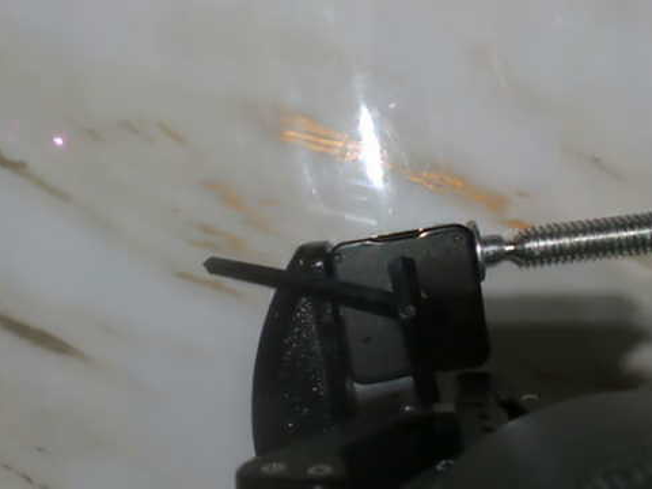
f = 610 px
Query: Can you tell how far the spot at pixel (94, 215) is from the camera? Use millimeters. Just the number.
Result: 268
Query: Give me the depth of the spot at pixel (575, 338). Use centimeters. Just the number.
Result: 24.9
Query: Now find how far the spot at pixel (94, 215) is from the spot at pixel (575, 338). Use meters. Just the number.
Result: 0.208
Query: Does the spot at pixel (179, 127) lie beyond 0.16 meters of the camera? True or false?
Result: True.
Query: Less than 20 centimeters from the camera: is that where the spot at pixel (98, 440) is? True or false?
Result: False.
